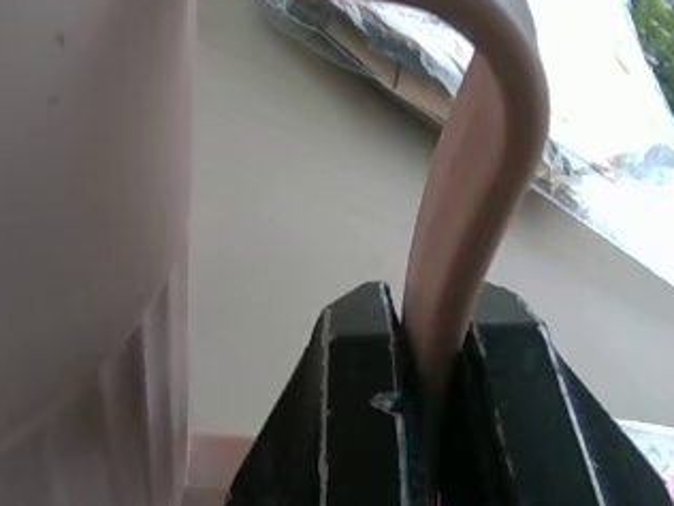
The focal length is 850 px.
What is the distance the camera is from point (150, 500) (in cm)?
10.0

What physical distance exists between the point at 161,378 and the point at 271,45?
0.28 meters

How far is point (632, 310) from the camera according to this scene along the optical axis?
15.28 inches

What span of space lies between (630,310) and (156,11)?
1.176ft

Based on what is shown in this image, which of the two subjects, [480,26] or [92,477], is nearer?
[480,26]

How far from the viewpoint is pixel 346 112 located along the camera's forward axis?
354 mm

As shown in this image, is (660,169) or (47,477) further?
(660,169)

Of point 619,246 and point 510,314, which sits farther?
point 619,246

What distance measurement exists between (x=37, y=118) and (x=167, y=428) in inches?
1.88

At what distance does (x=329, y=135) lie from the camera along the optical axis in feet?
1.13

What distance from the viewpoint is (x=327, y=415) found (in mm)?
68

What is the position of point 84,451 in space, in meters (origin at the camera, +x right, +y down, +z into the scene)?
(-0.025, 0.019, 0.083)

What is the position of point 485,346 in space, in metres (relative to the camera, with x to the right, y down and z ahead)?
(0.013, 0.008, 0.073)

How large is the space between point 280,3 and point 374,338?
0.949ft

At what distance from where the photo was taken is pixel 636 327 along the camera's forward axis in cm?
38.5

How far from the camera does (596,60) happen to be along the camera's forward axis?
433mm

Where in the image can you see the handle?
(500,105)

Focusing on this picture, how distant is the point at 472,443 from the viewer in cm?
6.9
